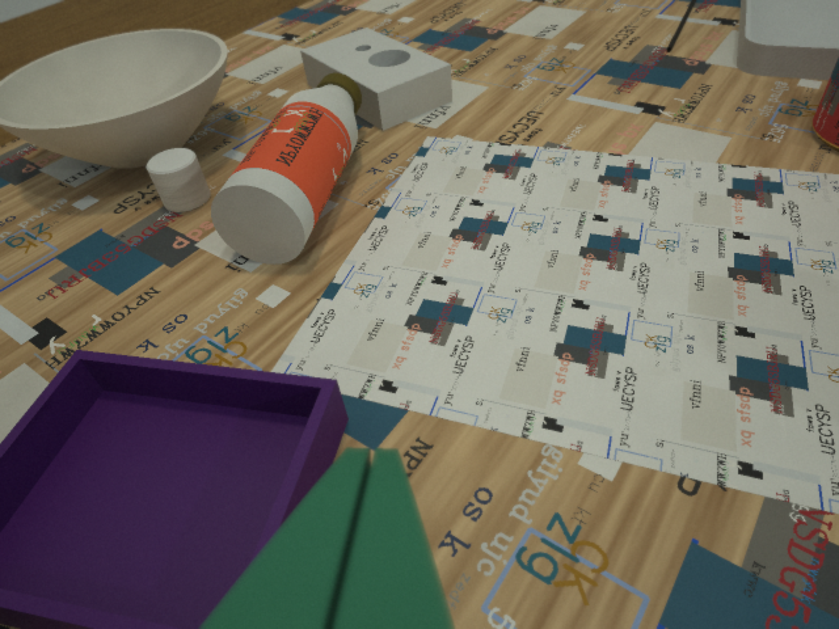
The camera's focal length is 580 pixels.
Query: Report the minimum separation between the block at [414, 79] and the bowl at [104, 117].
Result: About 2.5 in
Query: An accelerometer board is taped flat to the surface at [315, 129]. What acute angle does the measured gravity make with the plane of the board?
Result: About 54 deg
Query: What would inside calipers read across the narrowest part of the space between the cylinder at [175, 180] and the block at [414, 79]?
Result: About 4.7 in
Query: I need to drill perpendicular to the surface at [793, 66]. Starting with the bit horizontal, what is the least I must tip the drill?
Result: About 0 deg
